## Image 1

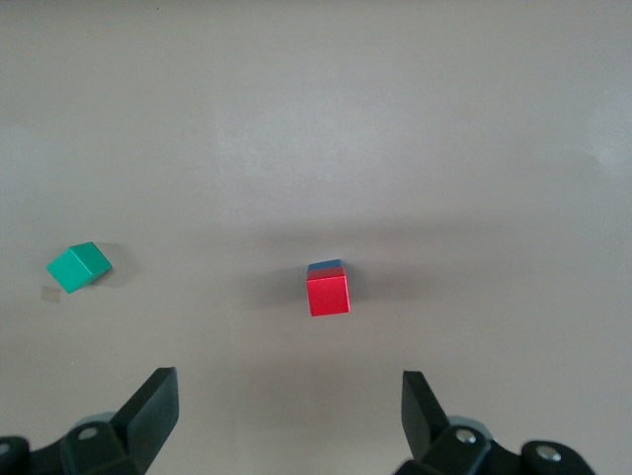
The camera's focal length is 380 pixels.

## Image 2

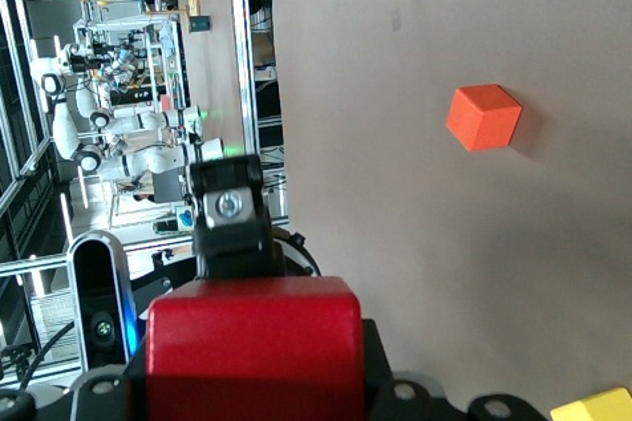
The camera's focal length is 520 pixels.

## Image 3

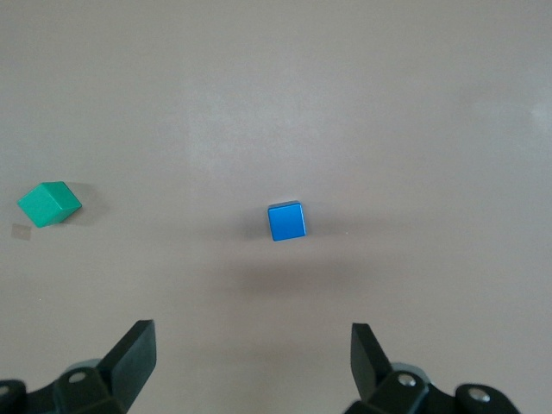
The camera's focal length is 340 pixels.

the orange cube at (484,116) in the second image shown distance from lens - 0.501 meters
